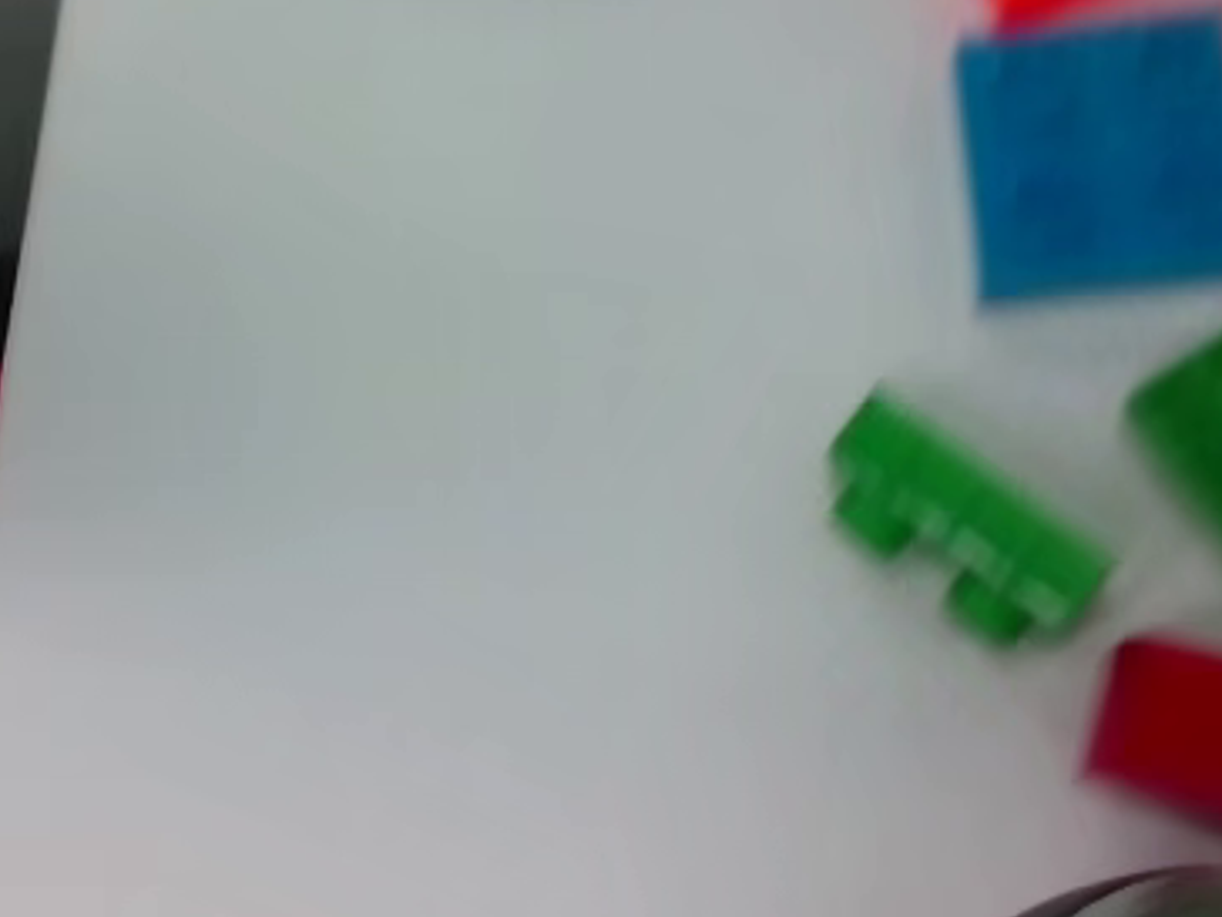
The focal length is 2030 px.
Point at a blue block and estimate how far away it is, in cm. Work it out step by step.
Location: (1099, 132)
Edges: (1096, 29), (1125, 282)
Size in pixels = √((1125 - 1096)² + (282 - 29)²) = 255 px
True size ≈ 3.0 cm
Distance = focal length × true size / size in pixels = 2030 × 3.0 / 255 = 23.9 cm
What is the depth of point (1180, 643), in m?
0.217
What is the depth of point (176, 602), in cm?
25.3
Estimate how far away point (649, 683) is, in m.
0.236
